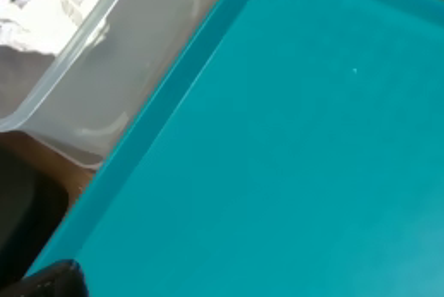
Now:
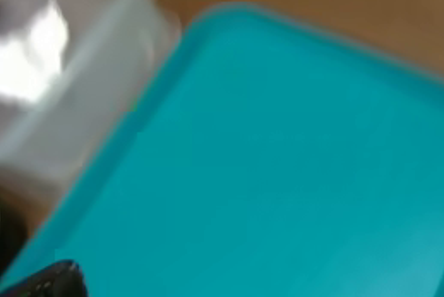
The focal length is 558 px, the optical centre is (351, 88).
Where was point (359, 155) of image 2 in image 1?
[432, 129]
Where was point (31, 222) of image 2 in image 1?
[71, 191]
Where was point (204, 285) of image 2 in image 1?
[252, 273]
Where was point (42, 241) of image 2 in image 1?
[80, 213]
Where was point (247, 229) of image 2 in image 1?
[300, 211]
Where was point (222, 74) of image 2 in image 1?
[275, 29]
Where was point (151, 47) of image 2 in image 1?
[197, 0]
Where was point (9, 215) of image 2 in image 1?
[48, 182]
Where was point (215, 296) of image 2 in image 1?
[263, 286]
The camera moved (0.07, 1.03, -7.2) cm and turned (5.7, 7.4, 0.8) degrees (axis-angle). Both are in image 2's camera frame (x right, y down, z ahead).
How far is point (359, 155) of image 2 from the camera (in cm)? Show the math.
Match in image 1: (432, 129)
Lens distortion: small
With the camera's turn undone = (432, 129) rotated by (-5.7, -7.4, -0.8) degrees = (361, 184)
Parallax in y = 184 - 155 = 29 px
Pixels from centre = 184 - 88 = 96 px
Depth = (focal length * move down - pixels from centre * move ahead) / parallax = (558 * 1.03 - 96 * (-7.2)) / 29 = (574.74 - (-691.2)) / 29 = 1265.94 / 29 = 43.7 cm
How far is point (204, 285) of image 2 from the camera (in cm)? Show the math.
Match in image 1: (252, 273)
Lens distortion: small
With the camera's turn undone = (252, 273) rotated by (-5.7, -7.4, -0.8) degrees = (173, 346)
Parallax in y = 346 - 285 = 61 px
Pixels from centre = 346 - 88 = 258 px
Depth = (focal length * move down - pixels from centre * move ahead) / parallax = (558 * 1.03 - 258 * (-7.2)) / 61 = (574.74 - (-1857.6)) / 61 = 2432.34 / 61 = 39.9 cm
